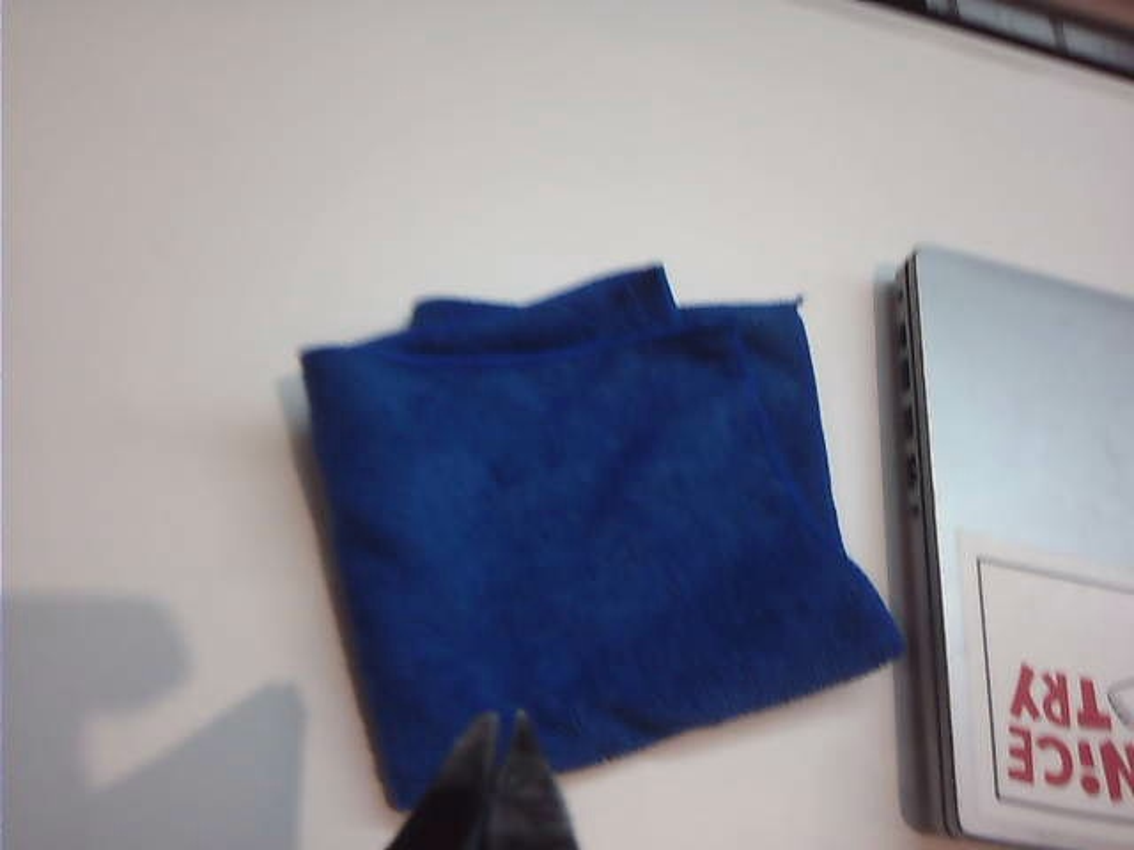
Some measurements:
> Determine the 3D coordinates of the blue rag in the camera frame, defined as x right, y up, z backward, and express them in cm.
(-0.2, -1.7, -26.4)
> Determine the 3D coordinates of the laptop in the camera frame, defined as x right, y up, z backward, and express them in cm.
(17.3, 2.7, -32.4)
